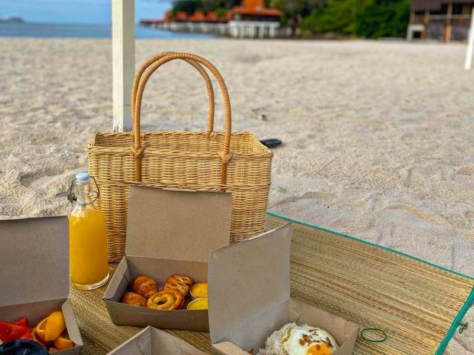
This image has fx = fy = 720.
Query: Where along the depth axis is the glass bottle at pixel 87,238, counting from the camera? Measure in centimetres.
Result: 134.2 centimetres
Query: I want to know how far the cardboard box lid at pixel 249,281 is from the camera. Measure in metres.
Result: 1.196 metres
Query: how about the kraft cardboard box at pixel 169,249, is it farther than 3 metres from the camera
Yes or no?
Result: No
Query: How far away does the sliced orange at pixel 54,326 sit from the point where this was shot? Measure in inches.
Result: 47.3 inches
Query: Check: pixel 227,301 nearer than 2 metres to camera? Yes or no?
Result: Yes
